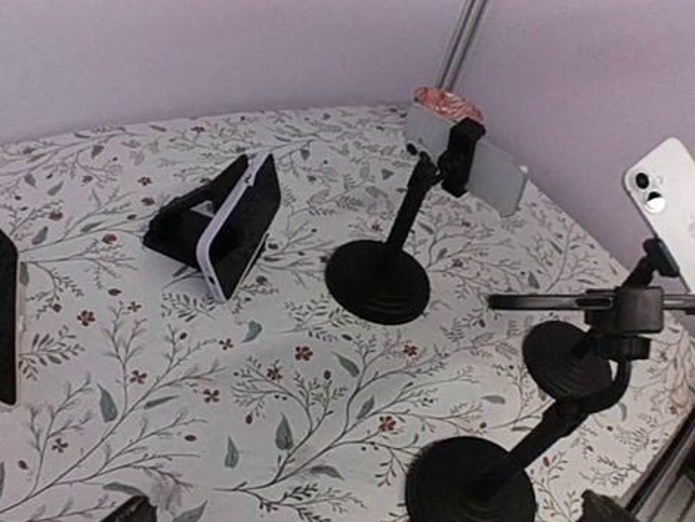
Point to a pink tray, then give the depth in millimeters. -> not in frame
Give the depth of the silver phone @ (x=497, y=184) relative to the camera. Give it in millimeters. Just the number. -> 478
